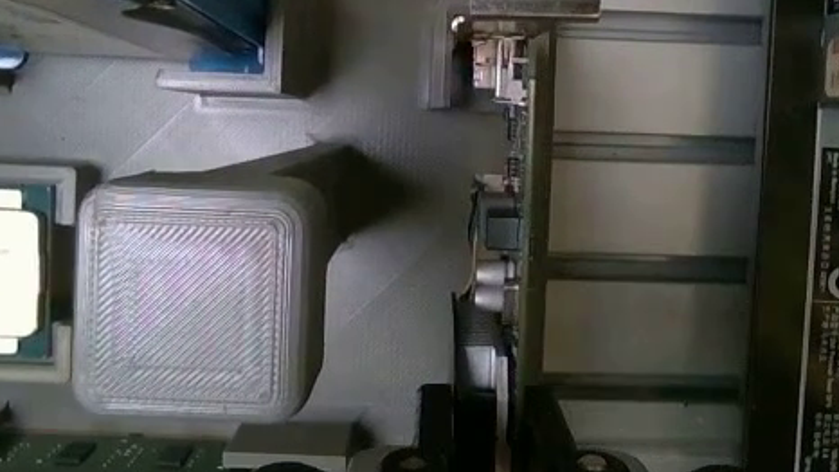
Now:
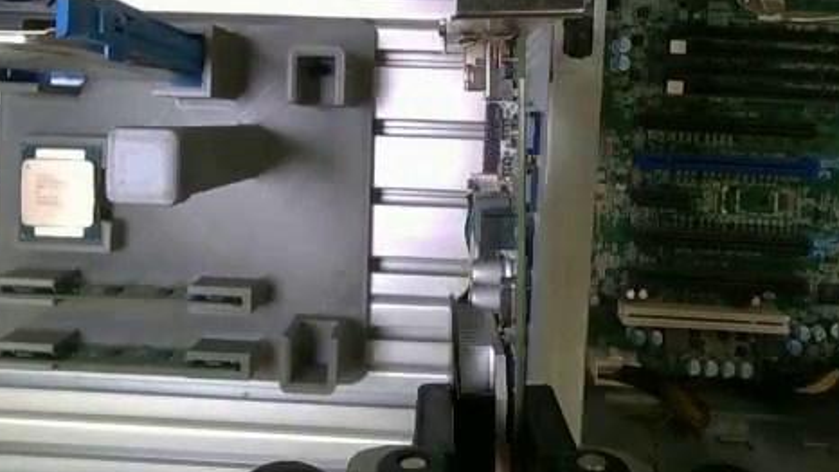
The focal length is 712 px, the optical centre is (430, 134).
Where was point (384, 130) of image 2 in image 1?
[569, 156]
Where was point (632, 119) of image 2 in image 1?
out of view
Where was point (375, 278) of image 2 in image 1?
hidden
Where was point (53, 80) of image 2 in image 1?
out of view
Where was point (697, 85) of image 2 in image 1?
out of view
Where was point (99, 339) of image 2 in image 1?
out of view
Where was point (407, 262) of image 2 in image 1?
[606, 386]
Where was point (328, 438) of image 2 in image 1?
out of view
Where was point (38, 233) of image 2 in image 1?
out of view
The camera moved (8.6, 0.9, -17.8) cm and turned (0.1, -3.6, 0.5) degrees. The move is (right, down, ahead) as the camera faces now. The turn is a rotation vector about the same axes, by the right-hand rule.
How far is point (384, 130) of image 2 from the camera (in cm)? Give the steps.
Same point in image 1: (569, 156)
Lens distortion: small
Without the rotation = (569, 156) rotated by (-0.1, 3.6, -0.5) degrees = (616, 156)
Parallax in x = 616 - 384 = 232 px
Pixels from centre = 616 - 430 = 186 px
Depth = (focal length × move right - pixels from centre × move ahead) / parallax = (712 × 8.6 - 186 × (-17.8)) / 232 = (6123.2 - (-3310.8)) / 232 = 9434 / 232 = 40.7 cm
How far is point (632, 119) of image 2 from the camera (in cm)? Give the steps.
Same point in image 1: out of view, so can't triangulate
Estimated depth ≈ 37.8 cm
